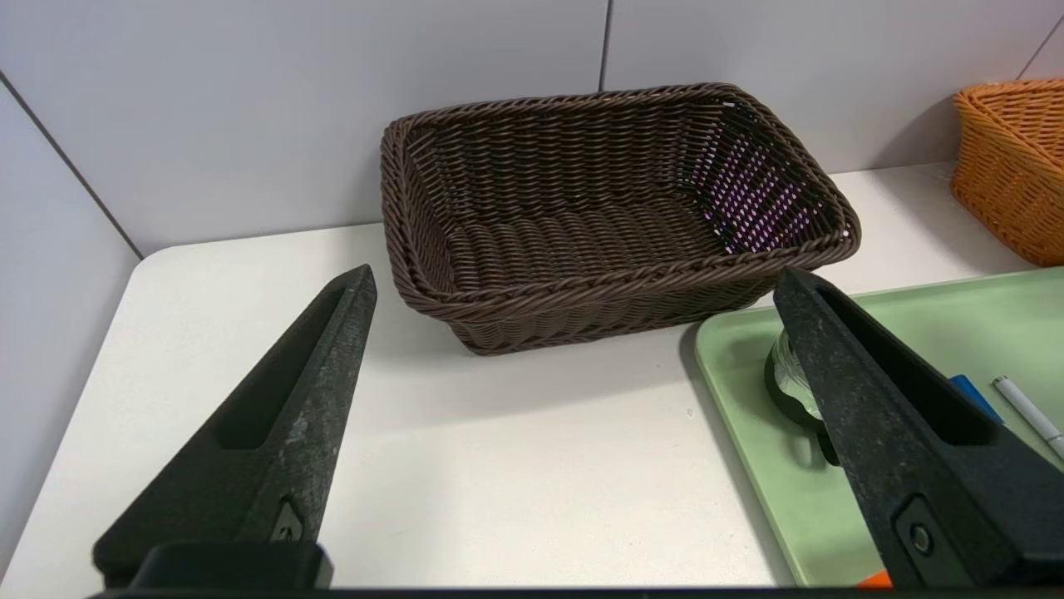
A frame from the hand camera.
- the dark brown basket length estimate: 299 millimeters.
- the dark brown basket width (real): 189 millimeters.
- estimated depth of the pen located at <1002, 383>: 367 millimeters.
